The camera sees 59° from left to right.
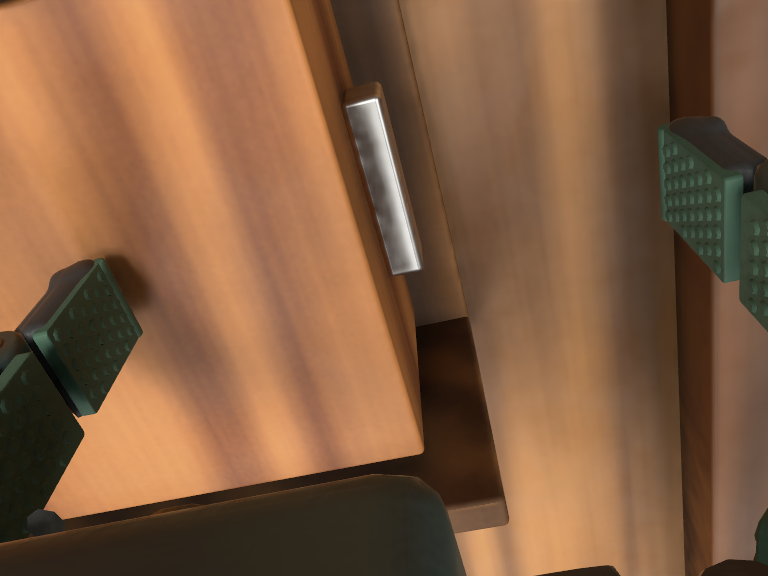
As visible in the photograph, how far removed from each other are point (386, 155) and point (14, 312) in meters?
0.115

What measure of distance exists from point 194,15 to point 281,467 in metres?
0.139

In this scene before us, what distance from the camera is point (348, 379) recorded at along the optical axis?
203mm

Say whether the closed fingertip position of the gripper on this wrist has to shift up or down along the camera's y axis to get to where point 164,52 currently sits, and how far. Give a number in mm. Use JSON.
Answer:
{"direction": "up", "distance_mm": 40}

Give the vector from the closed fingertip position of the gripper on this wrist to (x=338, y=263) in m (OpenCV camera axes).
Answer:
(-0.011, 0.006, 0.011)

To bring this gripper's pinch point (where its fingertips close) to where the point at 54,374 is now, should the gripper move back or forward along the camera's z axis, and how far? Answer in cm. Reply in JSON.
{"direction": "back", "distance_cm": 1.9}

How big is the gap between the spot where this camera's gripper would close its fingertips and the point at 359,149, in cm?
4.1

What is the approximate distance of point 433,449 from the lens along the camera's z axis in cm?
23.4

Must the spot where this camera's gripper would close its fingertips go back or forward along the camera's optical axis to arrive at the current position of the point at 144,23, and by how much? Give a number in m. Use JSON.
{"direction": "back", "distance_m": 0.021}

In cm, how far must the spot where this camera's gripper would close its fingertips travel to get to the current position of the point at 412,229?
4.5

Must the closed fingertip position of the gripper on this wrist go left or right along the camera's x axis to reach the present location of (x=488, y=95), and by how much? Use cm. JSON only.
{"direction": "right", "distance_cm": 4.0}

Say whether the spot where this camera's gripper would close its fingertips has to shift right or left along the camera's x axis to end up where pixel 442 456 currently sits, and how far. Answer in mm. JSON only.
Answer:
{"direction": "right", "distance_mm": 21}

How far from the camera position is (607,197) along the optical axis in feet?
0.906

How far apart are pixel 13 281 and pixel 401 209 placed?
112 mm

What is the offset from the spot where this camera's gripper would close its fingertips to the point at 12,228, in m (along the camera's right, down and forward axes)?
(-0.096, -0.002, 0.005)

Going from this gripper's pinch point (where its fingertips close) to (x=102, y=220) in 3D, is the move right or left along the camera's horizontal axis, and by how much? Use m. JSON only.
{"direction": "left", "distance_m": 0.072}

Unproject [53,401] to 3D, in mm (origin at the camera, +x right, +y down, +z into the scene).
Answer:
(-70, 24, 143)

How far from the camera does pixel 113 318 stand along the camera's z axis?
171 millimetres

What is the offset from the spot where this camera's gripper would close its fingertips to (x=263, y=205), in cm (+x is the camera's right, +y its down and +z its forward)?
(-3.0, -0.8, 0.2)

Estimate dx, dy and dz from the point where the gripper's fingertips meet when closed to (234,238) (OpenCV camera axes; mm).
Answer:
(-38, 0, 7)
